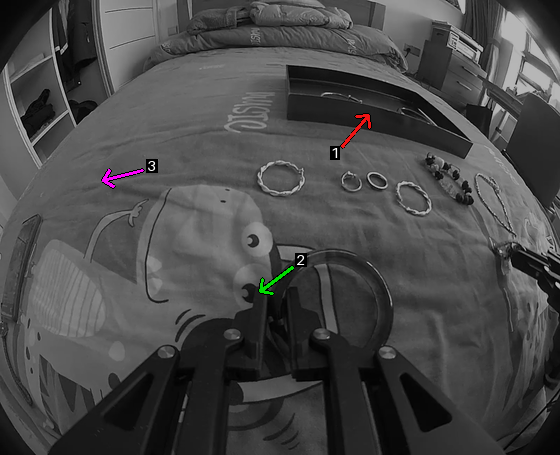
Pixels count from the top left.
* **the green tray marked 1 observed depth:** 0.214 meters
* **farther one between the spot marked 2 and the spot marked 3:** The spot marked 3
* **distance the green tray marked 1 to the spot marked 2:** 0.235 meters
